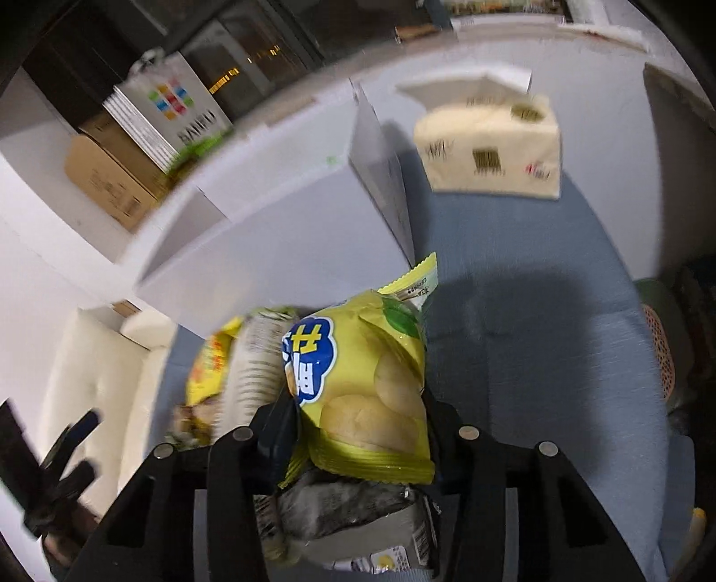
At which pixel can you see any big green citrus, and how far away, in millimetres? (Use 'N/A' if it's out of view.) N/A
Where in the image can you see a grey pack? (Use 'N/A' if it's out of view.) (349, 512)
Locate a white box and estimate the distance from the camera (millimetres). (Use 'N/A' if it's out of view.) (277, 233), 178 mm
